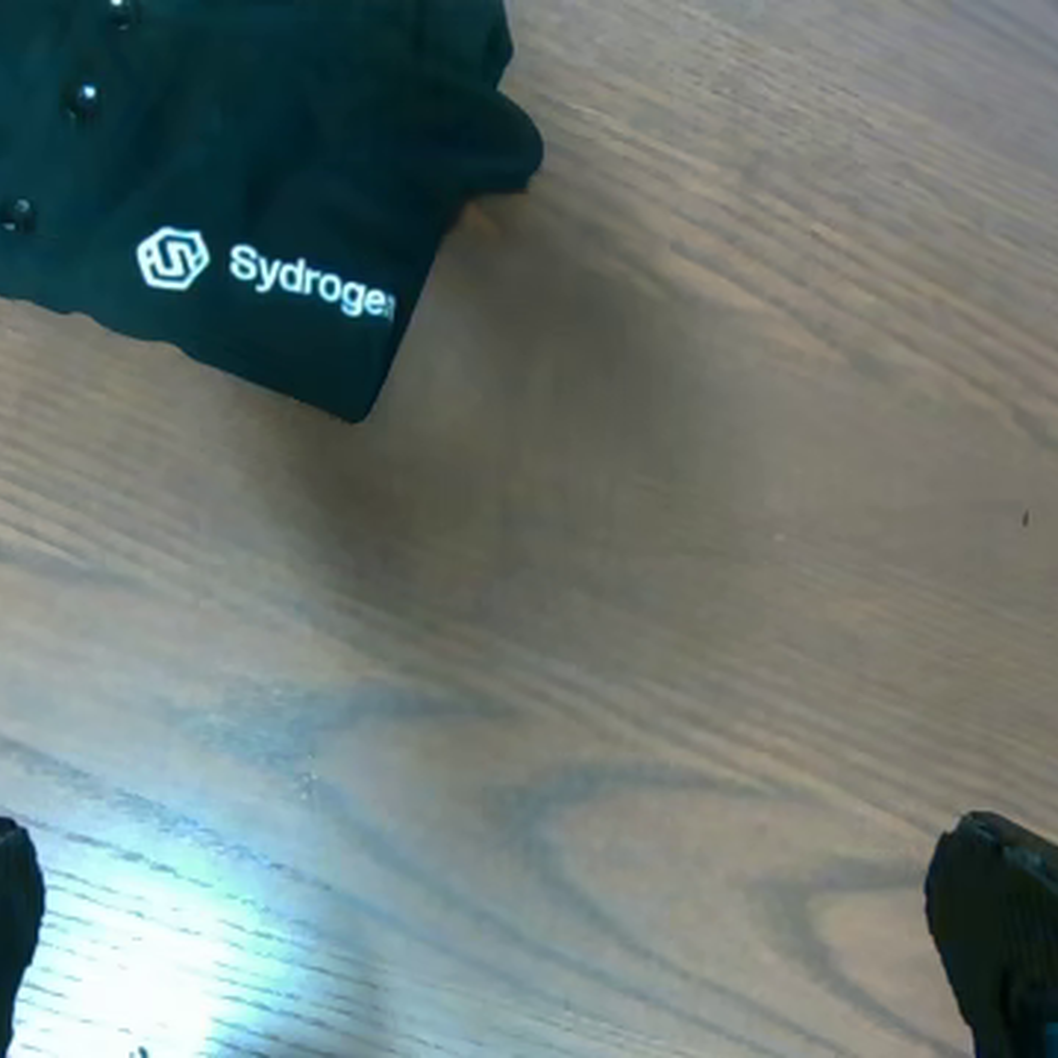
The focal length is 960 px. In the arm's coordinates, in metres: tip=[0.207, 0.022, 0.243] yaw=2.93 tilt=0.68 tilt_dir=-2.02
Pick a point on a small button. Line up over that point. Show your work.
Small button: pixel (16, 216)
Where the gripper would land: (345, 763)
Gap right in the image ≈ -0.117 m
Gap up in the image ≈ 0.175 m
Image right, in the arm's axes = (cos(yaw), sin(yaw)) = (cos(2.93), sin(2.93)) = (-0.978, 0.210)
Image up, in the arm's axes = (-sin(yaw), cos(yaw)) = (-0.210, -0.978)
Move = gap right × image right + gap up × image up = -0.117 × (-0.978, 0.210) + 0.175 × (-0.210, -0.978) = (0.078, -0.196) m
Target = tip + move = (0.207, 0.022) + (0.078, -0.196) = (0.285, -0.174) m
Length of the move = √(0.078² + (-0.196)²) = 0.211 m
Lined up to begin with (within 0.02 m)? 0.211 ≥ 0.02, so no
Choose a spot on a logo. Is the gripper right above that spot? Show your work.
Logo: pixel (171, 254)
Where the gripper would land: (345, 763)
Gap right in the image ≈ -0.067 m
Gap up in the image ≈ 0.167 m
Image right, in the arm's axes = (cos(yaw), sin(yaw)) = (cos(2.93), sin(2.93)) = (-0.978, 0.210)
Image up, in the arm's axes = (-sin(yaw), cos(yaw)) = (-0.210, -0.978)
Move = gap right × image right + gap up × image up = -0.067 × (-0.978, 0.210) + 0.167 × (-0.210, -0.978) = (0.030, -0.177) m
Target = tip + move = (0.207, 0.022) + (0.030, -0.177) = (0.237, -0.155) m
Length of the move = √(0.030² + (-0.177)²) = 0.180 m
Lined up (within 0.02 m)? 0.180 ≥ 0.02, so no
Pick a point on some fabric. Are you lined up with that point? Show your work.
Fabric: pixel (183, 166)
Where the gripper would land: (345, 763)
Gap right in the image ≈ -0.067 m
Gap up in the image ≈ 0.200 m
Image right, in the arm's axes = (cos(yaw), sin(yaw)) = (cos(2.93), sin(2.93)) = (-0.978, 0.210)
Image up, in the arm's axes = (-sin(yaw), cos(yaw)) = (-0.210, -0.978)
Move = gap right × image right + gap up × image up = -0.067 × (-0.978, 0.210) + 0.200 × (-0.210, -0.978) = (0.024, -0.210) m
Target = tip + move = (0.207, 0.022) + (0.024, -0.210) = (0.231, -0.188) m
Length of the move = √(0.024² + (-0.210)²) = 0.211 m
Lined up (within 0.02 m)? 0.211 ≥ 0.02, so no
